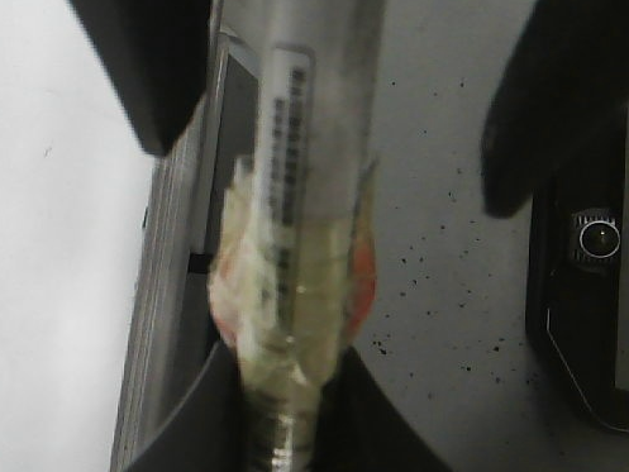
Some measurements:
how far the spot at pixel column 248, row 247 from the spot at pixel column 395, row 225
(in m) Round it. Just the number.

0.98

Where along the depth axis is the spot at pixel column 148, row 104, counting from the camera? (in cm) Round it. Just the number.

9

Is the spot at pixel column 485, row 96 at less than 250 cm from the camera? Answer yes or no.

yes

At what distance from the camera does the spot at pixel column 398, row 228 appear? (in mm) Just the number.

1059

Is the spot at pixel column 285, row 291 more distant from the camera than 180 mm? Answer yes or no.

no

